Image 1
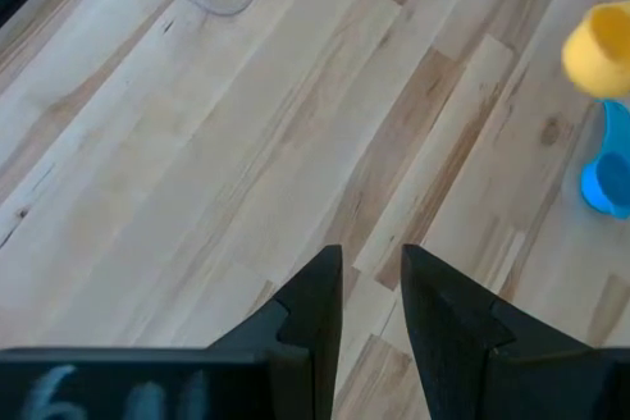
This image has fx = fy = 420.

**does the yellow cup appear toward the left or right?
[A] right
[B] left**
A

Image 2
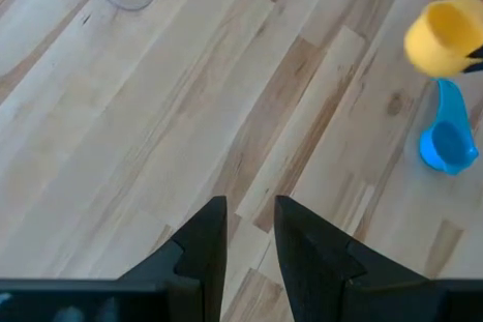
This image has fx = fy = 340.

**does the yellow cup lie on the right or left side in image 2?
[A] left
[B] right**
B

